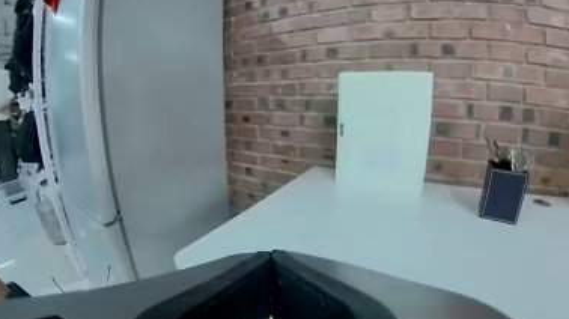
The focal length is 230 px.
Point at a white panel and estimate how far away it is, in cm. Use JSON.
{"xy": [387, 131], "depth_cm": 57.3}
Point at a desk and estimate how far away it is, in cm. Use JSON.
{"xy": [477, 262], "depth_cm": 29.6}
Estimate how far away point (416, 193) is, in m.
0.560
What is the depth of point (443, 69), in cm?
58.0
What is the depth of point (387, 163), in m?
0.586
